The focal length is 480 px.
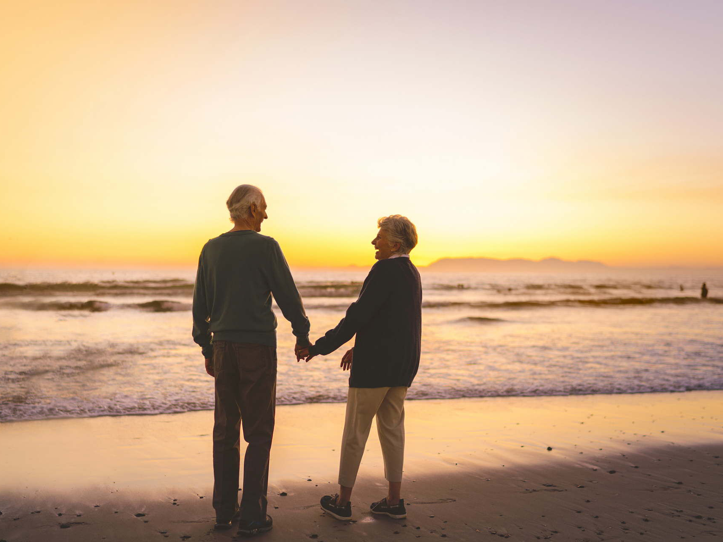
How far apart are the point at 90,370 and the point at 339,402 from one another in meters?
4.53

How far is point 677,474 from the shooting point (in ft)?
13.7

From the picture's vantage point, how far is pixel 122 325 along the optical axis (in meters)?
15.1

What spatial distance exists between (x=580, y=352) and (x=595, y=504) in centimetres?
787

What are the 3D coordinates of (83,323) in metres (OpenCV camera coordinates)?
(-8.92, 1.70, 15.20)

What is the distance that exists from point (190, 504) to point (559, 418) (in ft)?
14.6

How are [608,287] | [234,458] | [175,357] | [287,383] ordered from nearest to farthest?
[234,458]
[287,383]
[175,357]
[608,287]

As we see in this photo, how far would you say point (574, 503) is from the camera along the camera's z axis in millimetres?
3516

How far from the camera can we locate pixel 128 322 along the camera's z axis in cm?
1629

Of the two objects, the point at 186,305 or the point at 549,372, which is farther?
the point at 186,305

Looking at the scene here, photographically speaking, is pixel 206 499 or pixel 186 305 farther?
pixel 186 305

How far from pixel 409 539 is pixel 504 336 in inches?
464

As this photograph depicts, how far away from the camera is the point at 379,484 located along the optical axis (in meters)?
3.81

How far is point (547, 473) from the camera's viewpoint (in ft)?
13.6

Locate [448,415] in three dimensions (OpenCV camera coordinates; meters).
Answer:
(1.06, 1.77, 5.94)

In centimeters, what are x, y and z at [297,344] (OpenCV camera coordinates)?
(-41, 47, 306)

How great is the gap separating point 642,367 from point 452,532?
7.75m

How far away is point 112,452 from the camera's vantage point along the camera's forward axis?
4369 millimetres

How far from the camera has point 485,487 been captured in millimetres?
3804

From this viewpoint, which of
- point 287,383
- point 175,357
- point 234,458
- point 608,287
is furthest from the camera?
point 608,287

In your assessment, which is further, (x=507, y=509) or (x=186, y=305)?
(x=186, y=305)

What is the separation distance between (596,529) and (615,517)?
1.00 ft

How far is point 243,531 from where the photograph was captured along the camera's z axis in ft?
9.20
